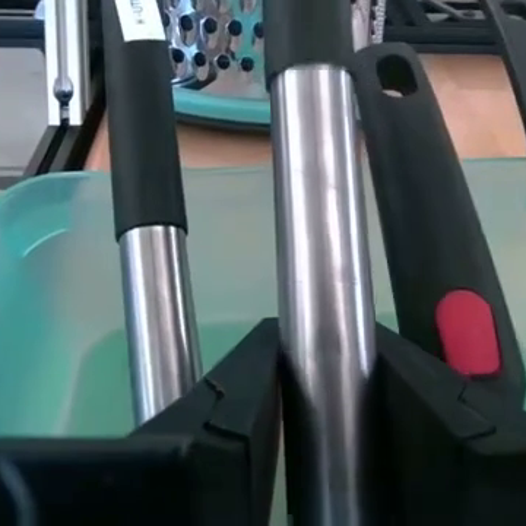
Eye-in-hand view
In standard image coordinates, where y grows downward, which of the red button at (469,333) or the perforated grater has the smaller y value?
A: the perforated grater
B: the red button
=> A: the perforated grater
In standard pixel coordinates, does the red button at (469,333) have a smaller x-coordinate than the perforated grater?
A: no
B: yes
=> A: no
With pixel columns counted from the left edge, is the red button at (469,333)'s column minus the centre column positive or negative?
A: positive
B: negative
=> A: positive
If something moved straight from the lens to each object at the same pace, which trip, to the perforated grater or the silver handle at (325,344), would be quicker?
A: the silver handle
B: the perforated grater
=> A: the silver handle
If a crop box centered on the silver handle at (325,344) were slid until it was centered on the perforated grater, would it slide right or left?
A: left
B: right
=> A: left
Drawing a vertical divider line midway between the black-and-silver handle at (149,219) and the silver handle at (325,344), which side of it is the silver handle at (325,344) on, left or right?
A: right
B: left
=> A: right
